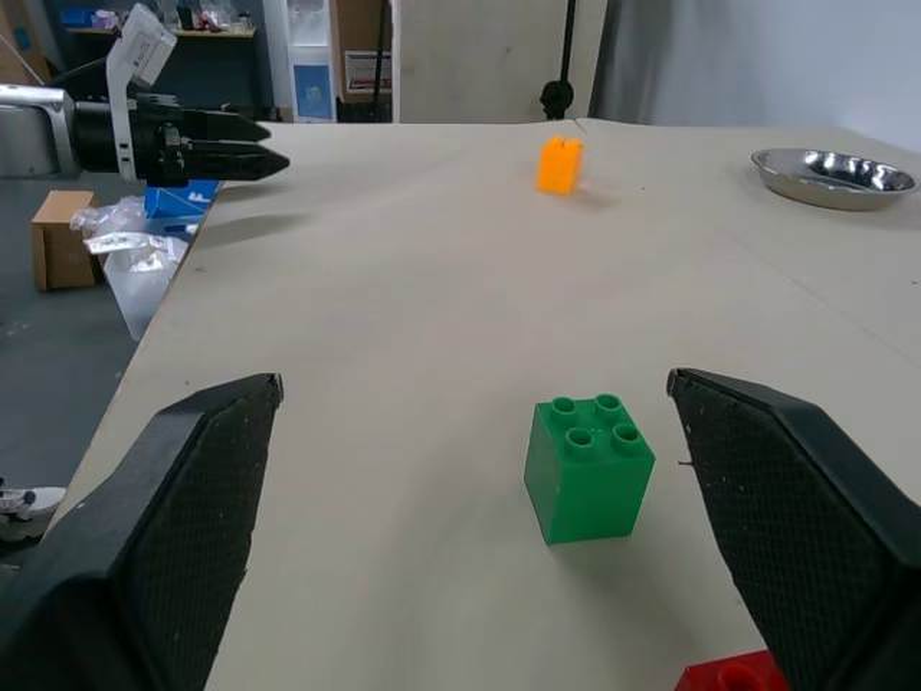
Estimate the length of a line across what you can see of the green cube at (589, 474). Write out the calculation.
Physical size ~ 4.9 cm
Edge pixels: (581, 399), (597, 539)
Apparent size = sqrt((597 - 581)**2 + (539 - 399)**2) = 141 px
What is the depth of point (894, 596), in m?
0.056
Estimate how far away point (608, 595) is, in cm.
18.2
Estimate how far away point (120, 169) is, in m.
0.391
